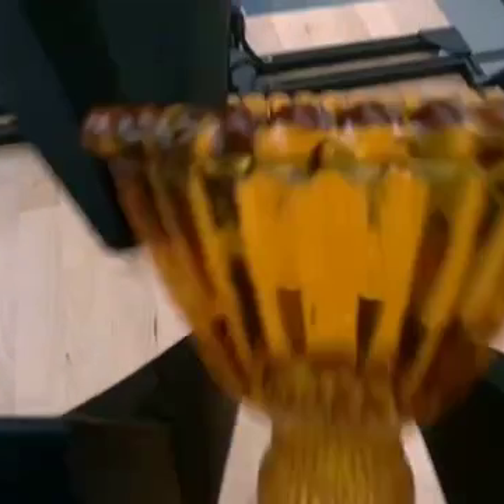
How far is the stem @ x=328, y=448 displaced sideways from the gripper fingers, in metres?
Left by 0.003 m

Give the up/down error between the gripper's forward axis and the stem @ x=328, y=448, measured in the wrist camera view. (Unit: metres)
Down by 0.002 m

